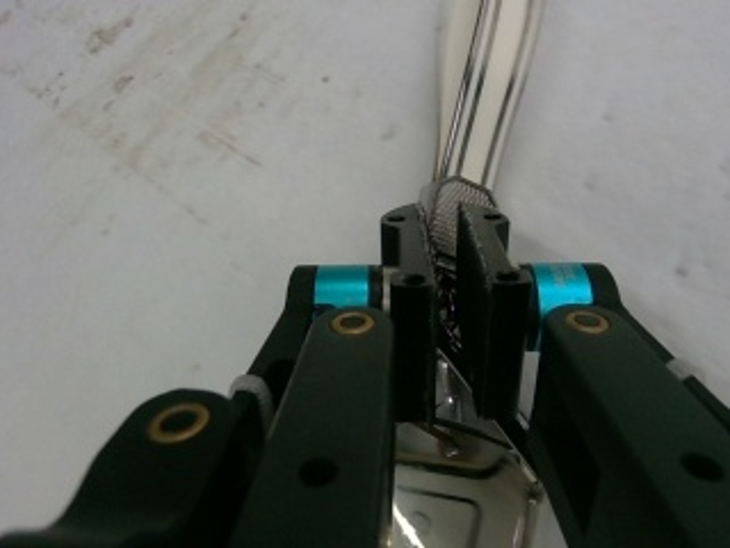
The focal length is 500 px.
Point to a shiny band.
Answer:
(482, 69)

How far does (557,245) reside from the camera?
110mm

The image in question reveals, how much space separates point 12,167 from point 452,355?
182 millimetres

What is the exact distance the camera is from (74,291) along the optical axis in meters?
0.157

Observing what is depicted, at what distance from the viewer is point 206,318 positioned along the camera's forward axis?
137mm

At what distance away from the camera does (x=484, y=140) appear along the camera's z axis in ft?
0.393

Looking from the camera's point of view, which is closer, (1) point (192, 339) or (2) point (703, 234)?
(2) point (703, 234)

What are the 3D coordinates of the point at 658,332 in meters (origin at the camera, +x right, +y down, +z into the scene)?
(0.060, 0.012, 0.097)

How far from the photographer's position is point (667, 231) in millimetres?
103

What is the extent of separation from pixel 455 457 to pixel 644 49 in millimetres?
109

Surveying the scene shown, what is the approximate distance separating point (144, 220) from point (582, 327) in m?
0.134

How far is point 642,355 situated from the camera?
6.4 cm

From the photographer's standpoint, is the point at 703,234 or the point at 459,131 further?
the point at 459,131

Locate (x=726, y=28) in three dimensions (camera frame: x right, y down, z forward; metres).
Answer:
(0.088, -0.060, 0.114)

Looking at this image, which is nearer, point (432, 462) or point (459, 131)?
point (432, 462)

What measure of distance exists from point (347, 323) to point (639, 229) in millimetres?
71

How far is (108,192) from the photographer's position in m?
0.168

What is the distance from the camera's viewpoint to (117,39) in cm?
19.7

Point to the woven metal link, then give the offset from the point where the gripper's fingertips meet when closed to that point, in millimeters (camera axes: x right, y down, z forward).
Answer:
[450, 211], offset (2, -20, -4)
